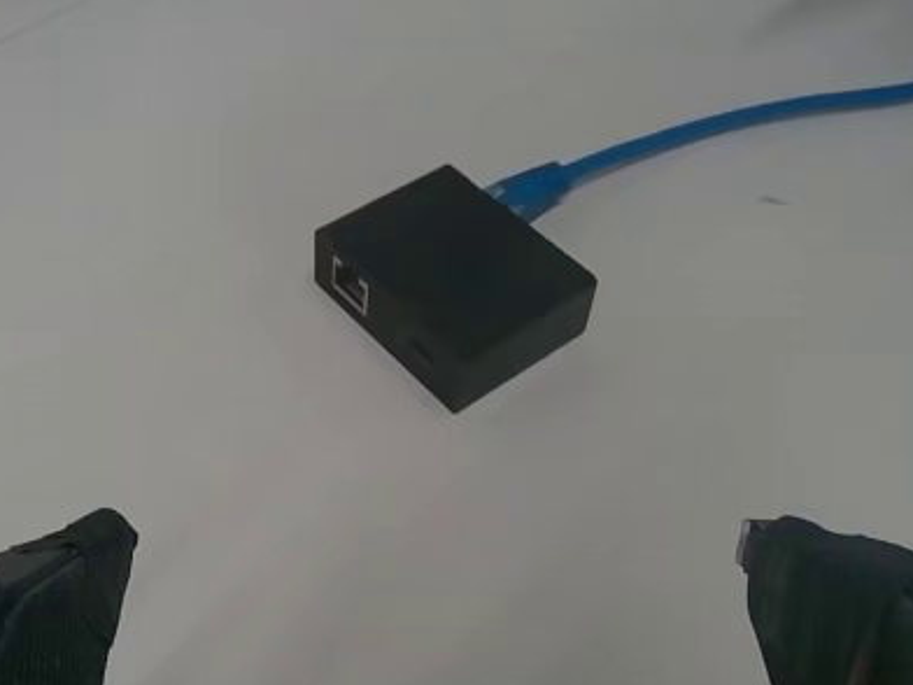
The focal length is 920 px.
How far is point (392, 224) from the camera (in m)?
0.237
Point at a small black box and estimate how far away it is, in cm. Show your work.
Location: (455, 280)
Edges: (371, 203), (539, 358)
Size in the image = √((539 - 371)² + (358 - 203)²) = 229 px
Actual size ≈ 6.0 cm
Distance from the camera = focal length × actual size / size in the image = 920 × 6.0 / 229 = 24.1 cm
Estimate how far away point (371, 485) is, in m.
0.211
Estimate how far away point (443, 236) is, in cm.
23.6
